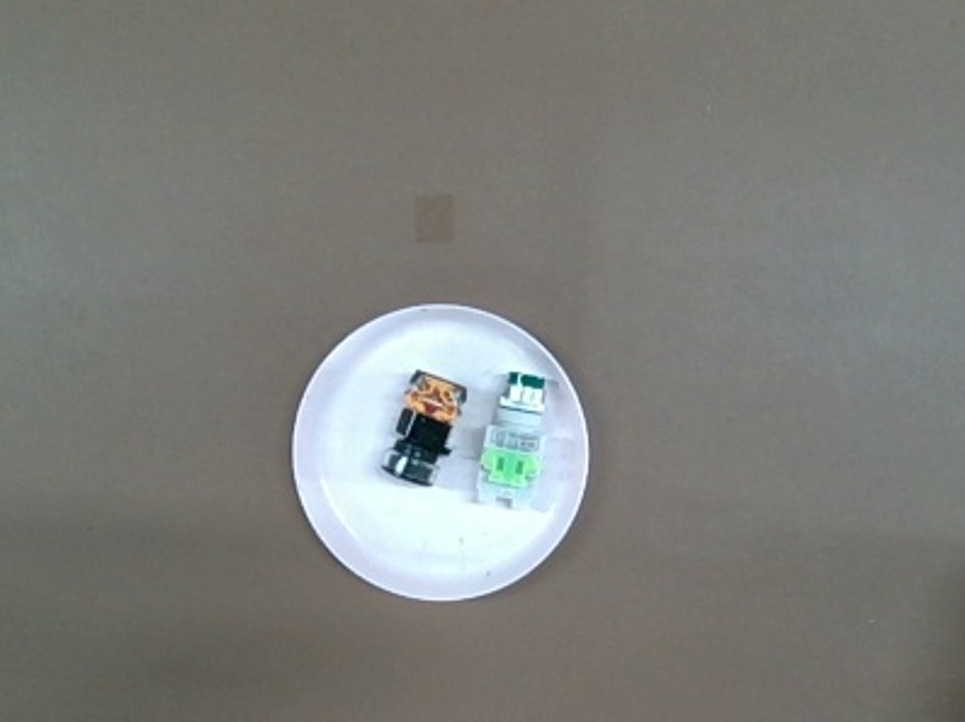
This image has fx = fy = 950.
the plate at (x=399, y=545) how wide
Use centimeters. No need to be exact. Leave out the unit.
19

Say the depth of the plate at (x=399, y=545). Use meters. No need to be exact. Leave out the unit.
0.61

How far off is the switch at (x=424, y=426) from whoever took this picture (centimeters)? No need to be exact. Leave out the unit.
57

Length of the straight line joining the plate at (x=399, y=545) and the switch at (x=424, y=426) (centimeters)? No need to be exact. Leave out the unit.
8

